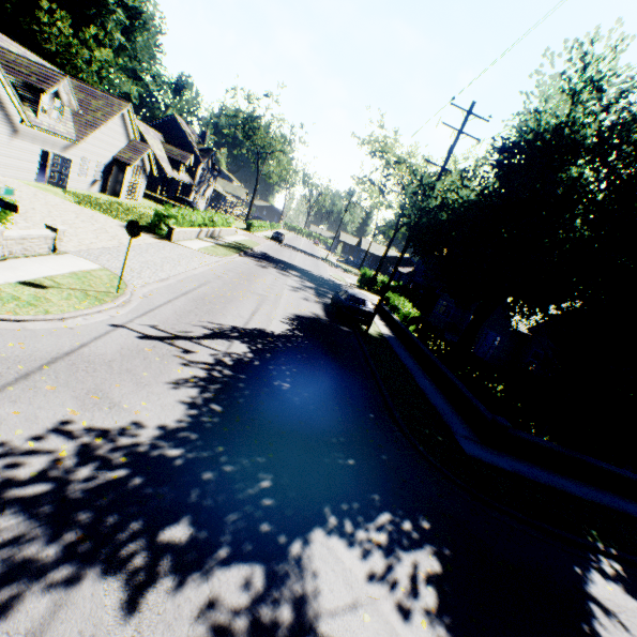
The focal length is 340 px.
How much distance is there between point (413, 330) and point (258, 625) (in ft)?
61.8

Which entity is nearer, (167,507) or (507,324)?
(167,507)

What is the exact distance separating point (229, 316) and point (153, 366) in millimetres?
5419

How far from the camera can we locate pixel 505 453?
11016mm

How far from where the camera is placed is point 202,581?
3917 millimetres

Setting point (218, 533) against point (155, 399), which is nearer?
point (218, 533)

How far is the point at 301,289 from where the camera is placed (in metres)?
24.6

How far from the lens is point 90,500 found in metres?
4.26

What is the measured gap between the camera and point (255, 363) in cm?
1002

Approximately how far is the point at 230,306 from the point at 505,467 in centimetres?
1109

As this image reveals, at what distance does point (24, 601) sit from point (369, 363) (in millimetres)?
12226

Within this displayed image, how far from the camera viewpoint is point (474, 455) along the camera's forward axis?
9.92 meters

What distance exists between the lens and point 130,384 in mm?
6739

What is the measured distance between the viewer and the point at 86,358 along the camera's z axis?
697 centimetres

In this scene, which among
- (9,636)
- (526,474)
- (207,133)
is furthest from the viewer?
(207,133)

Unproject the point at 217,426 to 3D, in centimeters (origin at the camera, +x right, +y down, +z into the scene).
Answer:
(-198, 212, 663)

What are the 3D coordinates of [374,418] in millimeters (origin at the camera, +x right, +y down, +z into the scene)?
(1586, 2860, 9795)

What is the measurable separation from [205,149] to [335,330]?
152 ft

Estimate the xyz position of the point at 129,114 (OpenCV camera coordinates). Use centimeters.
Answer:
(-1636, -1761, 2949)

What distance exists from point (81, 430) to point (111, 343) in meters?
3.15

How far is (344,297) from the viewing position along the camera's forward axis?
69.0 ft

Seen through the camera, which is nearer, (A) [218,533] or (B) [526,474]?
(A) [218,533]

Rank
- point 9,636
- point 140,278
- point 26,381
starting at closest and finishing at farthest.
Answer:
1. point 9,636
2. point 26,381
3. point 140,278
